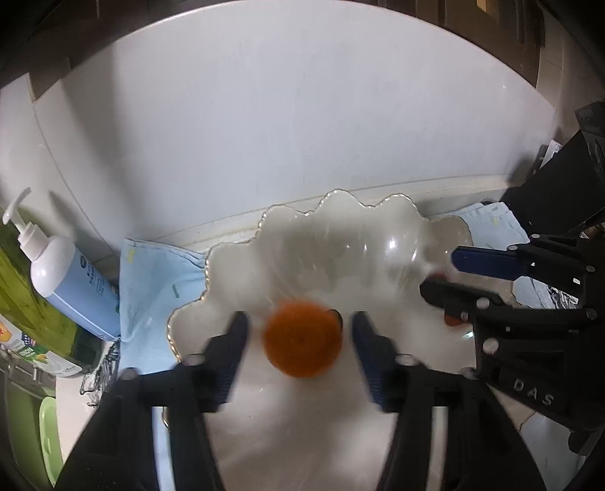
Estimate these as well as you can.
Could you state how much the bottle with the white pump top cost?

The price of the pump bottle cannot be determined from this photo.

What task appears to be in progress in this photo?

A gripper appears to be picking up or placing a round orange object at a scalloped white dish.

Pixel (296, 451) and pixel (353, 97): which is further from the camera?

pixel (353, 97)

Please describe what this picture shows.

The picture shows black gripper fingers on either side of a blurred round orange object above a scalloped white dish with a gold-toned rim, with another black robotic gripper on the right, and light blue cloths and bottles nearby.

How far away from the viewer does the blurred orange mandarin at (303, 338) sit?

around 103 mm

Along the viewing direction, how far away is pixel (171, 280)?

around 208 mm

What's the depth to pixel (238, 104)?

around 134 mm

